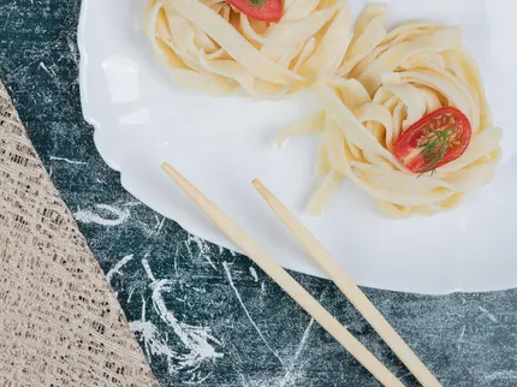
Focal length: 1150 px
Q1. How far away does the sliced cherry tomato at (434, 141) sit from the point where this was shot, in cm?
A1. ~52.3 cm

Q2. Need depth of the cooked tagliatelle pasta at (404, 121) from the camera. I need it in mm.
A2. ~535 mm

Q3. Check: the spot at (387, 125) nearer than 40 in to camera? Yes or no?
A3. Yes

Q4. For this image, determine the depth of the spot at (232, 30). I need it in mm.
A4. ~529 mm

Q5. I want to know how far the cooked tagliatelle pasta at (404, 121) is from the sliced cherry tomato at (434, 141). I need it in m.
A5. ~0.019 m

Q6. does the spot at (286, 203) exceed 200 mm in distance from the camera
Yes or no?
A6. Yes

